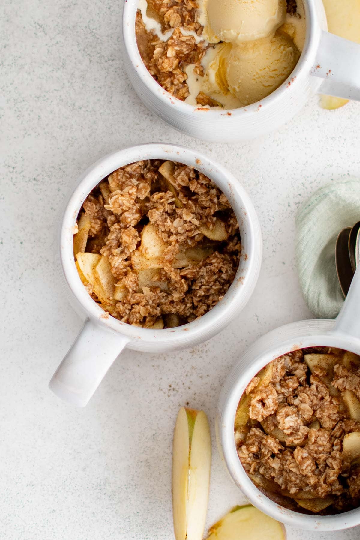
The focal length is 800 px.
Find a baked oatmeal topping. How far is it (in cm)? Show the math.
Pixel: (156, 244)
Endpoints: (135, 163), (177, 325)
Size in pixels = √((177 - 135)² + (325 - 163)²) = 167 px
Actual size ≈ 9.4 cm
Distance = focal length × actual size / size in pixels = 800 × 9.4 / 167 = 45.0 cm
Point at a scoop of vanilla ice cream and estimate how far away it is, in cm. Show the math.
Pixel: (260, 67)
Endpoints: (230, 90), (292, 42)
Size in pixels = √((292 - 230)² + (90 - 42)²) = 78 px
Actual size ≈ 4.4 cm
Distance = focal length × actual size / size in pixels = 800 × 4.4 / 78 = 45.1 cm
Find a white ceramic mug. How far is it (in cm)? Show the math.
Pixel: (122, 334)
Endpoints: (64, 398), (220, 165)
Size in pixels = √((220 - 64)² + (398 - 165)²) = 280 px
Actual size ≈ 15.1 cm
Distance = focal length × actual size / size in pixels = 800 × 15.1 / 280 = 43.1 cm
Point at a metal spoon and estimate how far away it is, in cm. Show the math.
Pixel: (343, 261)
Endpoints: (343, 229), (345, 297)
Size in pixels = √((345 - 343)² + (297 - 229)²) = 68 px
Actual size ≈ 4.2 cm
Distance = focal length × actual size / size in pixels = 800 × 4.2 / 68 = 49.4 cm
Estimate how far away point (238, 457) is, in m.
0.439
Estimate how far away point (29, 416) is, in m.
0.507
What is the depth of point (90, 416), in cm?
50.5
